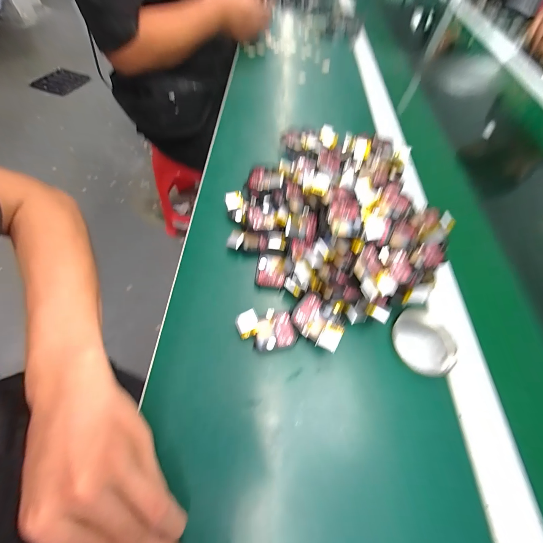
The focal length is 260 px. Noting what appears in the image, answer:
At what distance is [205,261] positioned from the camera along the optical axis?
0.318 metres

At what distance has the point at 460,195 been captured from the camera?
1.479m

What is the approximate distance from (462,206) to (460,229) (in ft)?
0.452

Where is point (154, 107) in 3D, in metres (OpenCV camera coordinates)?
(-0.299, -0.421, 0.655)

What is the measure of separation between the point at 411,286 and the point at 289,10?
1.011 m

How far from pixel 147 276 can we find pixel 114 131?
100.9 centimetres

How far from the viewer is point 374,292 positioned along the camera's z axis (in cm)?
24.5

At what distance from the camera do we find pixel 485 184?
1177 mm

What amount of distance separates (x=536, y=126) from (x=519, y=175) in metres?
0.173

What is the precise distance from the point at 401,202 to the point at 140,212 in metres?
1.264

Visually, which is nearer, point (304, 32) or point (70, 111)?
point (304, 32)

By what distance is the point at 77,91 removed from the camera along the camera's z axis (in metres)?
1.637

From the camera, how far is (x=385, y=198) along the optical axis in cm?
29.4

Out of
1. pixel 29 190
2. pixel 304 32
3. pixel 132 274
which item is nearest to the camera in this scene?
pixel 29 190

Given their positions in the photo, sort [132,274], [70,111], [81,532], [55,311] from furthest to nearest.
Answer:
[70,111], [132,274], [55,311], [81,532]

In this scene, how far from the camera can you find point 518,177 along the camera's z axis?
104.5 cm

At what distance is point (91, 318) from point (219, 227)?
0.570 feet

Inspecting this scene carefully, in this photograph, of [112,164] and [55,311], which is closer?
[55,311]

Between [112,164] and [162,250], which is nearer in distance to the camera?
[162,250]

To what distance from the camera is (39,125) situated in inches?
59.86

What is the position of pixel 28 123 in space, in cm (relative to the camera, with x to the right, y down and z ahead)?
(-146.6, -89.0, 154.2)

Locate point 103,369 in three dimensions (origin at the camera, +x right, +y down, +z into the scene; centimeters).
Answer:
(-13.8, 8.1, 21.1)

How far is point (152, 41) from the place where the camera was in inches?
21.60
